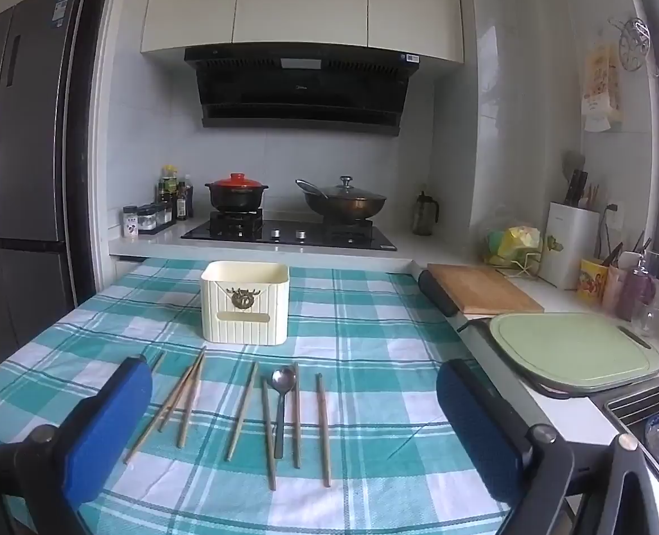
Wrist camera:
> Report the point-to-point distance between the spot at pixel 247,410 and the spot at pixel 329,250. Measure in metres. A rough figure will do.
0.73 metres
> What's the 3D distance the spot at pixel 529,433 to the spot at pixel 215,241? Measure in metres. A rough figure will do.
1.16 metres
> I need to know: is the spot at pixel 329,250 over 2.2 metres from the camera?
no
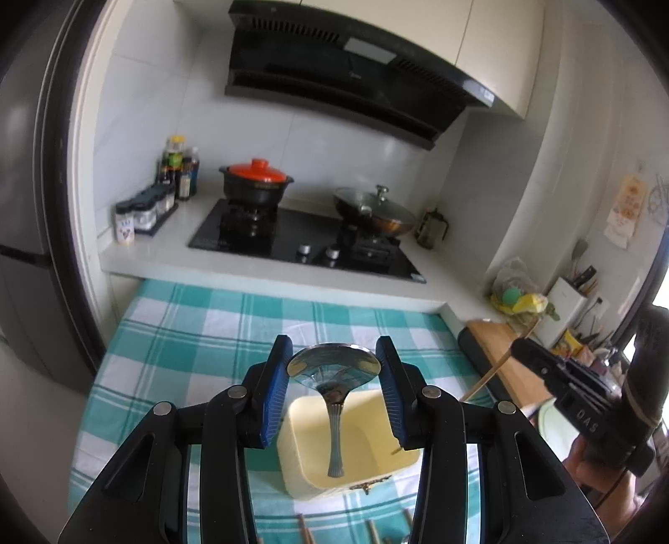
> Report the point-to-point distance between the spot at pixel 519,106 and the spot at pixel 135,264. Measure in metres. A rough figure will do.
1.36 metres
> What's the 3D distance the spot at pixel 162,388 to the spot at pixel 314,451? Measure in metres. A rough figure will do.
0.28 metres
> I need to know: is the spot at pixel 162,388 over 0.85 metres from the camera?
no
